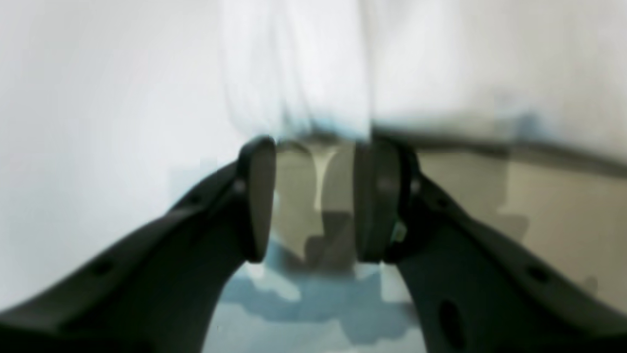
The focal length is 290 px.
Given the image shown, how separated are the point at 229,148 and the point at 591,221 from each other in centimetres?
16.4

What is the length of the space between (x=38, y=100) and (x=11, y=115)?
0.56 inches

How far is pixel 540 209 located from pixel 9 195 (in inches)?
9.29

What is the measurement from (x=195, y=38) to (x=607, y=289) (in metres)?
0.213

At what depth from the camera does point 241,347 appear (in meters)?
0.150

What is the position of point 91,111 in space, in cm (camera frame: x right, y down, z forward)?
(-8.9, -2.6, 12.1)

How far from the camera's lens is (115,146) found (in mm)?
126

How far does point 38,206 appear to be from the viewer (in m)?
0.134

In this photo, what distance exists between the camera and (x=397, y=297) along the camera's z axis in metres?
0.133

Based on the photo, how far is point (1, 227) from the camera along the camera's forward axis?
0.451ft

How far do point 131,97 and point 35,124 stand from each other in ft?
0.137

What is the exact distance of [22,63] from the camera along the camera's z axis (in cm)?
11.6

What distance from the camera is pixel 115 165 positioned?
0.128 meters

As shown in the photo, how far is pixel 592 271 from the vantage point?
0.424ft

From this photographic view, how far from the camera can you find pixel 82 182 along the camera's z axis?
0.428 feet

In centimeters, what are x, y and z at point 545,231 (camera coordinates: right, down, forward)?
(10.6, 2.5, 12.9)

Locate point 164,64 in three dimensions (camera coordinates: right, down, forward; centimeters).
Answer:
(-5.8, -4.3, 11.6)
